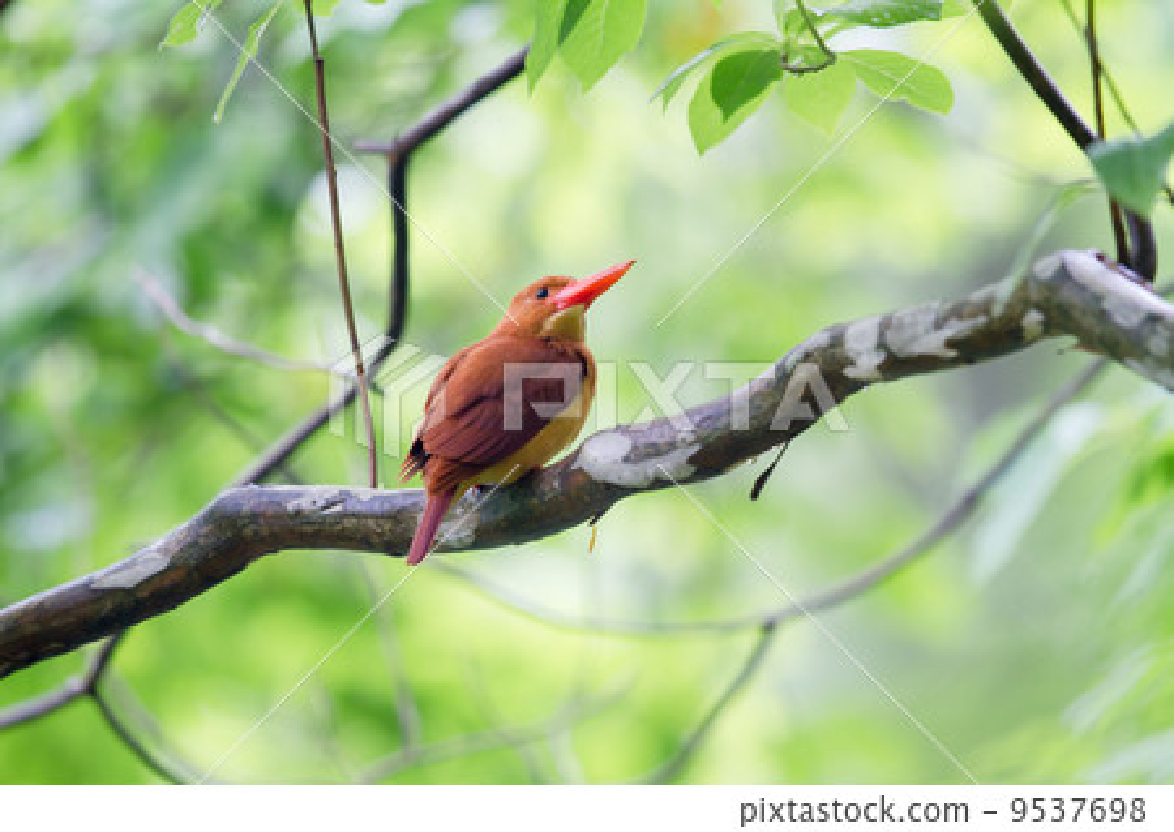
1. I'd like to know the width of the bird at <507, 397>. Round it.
10cm
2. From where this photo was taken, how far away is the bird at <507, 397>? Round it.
123cm
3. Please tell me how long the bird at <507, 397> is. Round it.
25cm
